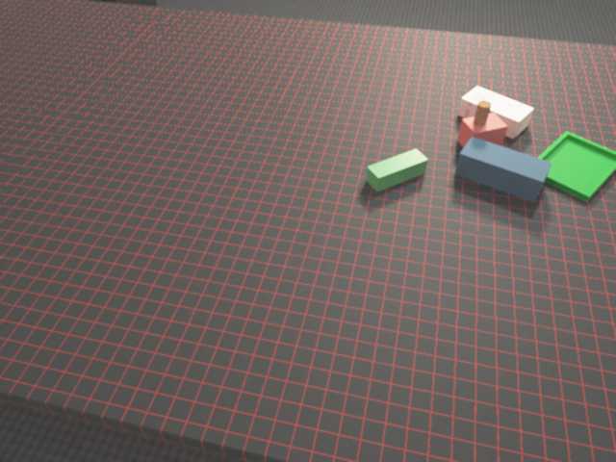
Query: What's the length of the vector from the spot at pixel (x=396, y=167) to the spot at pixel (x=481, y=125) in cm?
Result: Around 17 cm.
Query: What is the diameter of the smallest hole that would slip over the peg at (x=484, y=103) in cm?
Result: Around 2 cm.
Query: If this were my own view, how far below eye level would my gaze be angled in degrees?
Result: Around 46°.
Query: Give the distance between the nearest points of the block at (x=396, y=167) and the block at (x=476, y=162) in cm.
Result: Around 5 cm.
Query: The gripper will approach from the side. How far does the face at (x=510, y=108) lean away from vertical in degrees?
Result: Around 90°.
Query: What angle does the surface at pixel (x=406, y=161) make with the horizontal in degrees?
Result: Around 1°.
